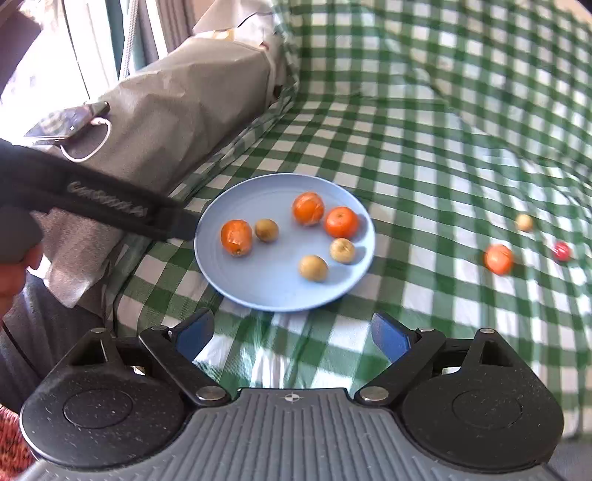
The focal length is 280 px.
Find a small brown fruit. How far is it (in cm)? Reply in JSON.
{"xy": [266, 229], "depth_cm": 30.0}
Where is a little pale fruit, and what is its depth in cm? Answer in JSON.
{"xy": [523, 222], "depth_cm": 30.4}
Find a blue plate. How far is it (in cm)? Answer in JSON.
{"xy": [236, 284], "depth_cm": 27.3}
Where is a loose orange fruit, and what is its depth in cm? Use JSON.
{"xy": [498, 259], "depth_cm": 26.3}
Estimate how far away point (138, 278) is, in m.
0.276
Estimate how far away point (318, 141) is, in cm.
44.6
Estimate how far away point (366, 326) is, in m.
0.247
